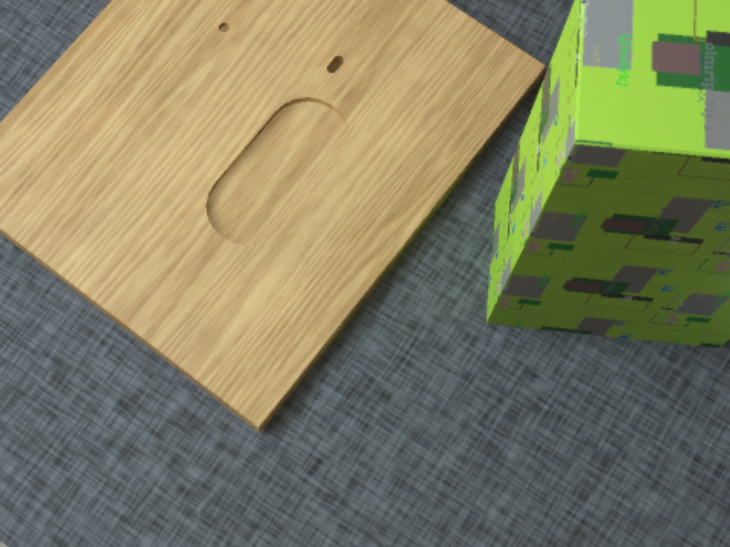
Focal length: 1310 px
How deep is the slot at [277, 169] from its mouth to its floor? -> Approx. 4 mm.
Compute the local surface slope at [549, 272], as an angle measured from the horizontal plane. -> Approx. 90 deg.
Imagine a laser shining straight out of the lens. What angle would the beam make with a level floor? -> Approx. 71 deg.
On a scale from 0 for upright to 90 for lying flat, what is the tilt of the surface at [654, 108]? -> Approx. 90 deg.
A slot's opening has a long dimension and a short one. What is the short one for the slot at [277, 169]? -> Approx. 37 mm.
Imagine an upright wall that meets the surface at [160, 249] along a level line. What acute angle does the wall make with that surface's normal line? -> Approx. 0 deg.
